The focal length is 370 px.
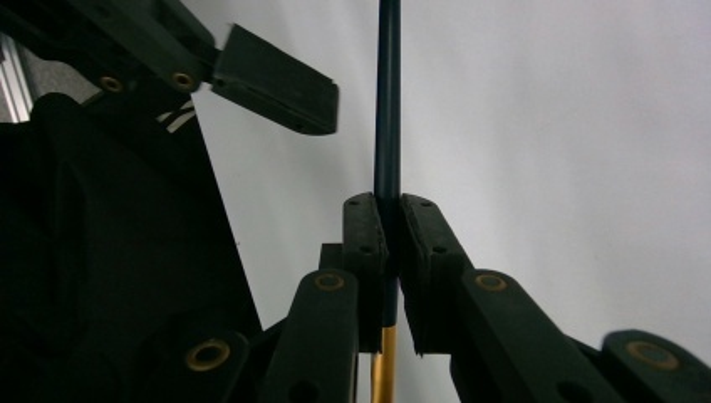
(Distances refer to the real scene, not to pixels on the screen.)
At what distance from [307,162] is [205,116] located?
0.245 ft

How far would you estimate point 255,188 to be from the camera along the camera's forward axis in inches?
8.91

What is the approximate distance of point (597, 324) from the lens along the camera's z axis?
7.66 inches

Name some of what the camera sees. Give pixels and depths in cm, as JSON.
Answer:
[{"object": "pen", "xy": [386, 101], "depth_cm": 8.5}]

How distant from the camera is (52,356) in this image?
0.859ft

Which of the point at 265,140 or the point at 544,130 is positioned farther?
the point at 265,140

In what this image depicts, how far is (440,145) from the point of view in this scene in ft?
0.673

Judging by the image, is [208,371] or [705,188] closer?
[208,371]

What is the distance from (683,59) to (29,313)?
440 mm

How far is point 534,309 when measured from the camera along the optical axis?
2.40 inches

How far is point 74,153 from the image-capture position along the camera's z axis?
10.70 inches

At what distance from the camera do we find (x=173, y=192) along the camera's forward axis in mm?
282

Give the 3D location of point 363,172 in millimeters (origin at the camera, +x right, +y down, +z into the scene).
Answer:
(5, -17, 214)

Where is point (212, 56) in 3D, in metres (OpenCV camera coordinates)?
(-0.041, -0.041, 0.104)

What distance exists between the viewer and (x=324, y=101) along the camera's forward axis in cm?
12.5

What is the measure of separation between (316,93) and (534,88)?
133 mm

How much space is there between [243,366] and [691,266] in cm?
23.0

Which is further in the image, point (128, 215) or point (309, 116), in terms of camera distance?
point (128, 215)
